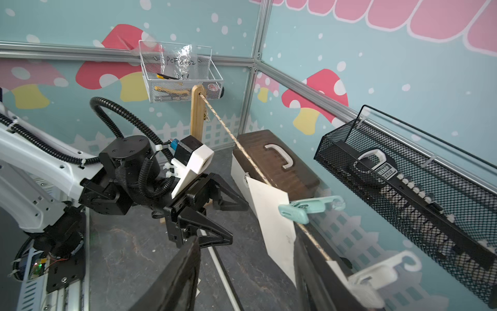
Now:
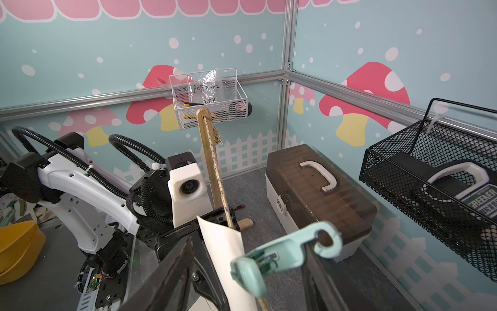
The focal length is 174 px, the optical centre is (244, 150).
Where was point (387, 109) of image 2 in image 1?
[333, 107]
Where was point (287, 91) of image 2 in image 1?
[253, 79]
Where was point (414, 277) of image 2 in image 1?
[335, 229]
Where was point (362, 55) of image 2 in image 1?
[320, 62]
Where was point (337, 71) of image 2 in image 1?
[300, 70]
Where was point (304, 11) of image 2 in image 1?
[278, 8]
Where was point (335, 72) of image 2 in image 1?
[298, 71]
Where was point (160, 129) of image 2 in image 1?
[119, 98]
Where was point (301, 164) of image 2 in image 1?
[266, 146]
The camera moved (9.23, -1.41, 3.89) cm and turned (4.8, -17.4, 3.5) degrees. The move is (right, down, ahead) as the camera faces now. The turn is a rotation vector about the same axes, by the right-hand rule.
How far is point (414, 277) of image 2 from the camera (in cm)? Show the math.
In image 1: (335, 229)
Lens distortion: small, but non-square pixels can throw off triangulation
Depth ≈ 47.2 cm
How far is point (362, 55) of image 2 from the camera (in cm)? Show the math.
In image 1: (320, 62)
Lens distortion: small, but non-square pixels can throw off triangulation
Depth ≈ 47.8 cm
